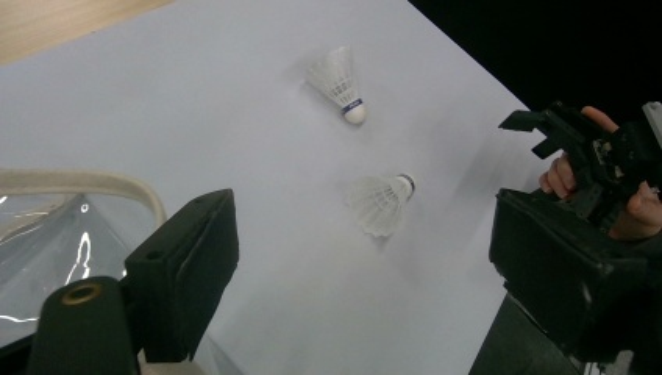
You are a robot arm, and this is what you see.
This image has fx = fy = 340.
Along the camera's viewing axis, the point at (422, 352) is 31.8cm out.
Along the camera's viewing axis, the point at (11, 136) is 27.6cm out.
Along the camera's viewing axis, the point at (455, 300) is 35.0cm out.
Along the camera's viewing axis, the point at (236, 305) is 28.2cm out.
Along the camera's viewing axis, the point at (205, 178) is 31.6cm out.
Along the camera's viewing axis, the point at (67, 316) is 5.6cm out.
